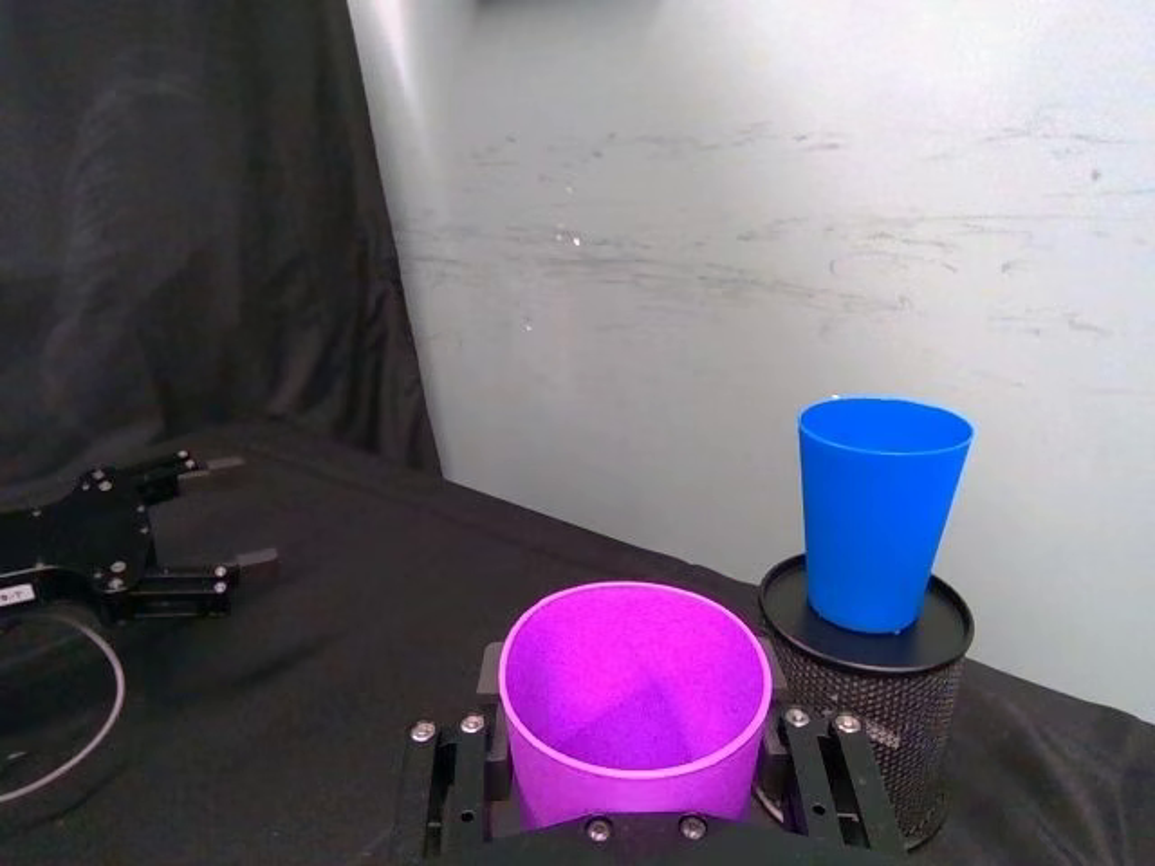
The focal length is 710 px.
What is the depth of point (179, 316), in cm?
76.2
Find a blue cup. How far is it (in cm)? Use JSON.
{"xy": [885, 460], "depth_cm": 25.0}
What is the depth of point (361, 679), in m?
0.414
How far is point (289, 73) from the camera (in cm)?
81.1
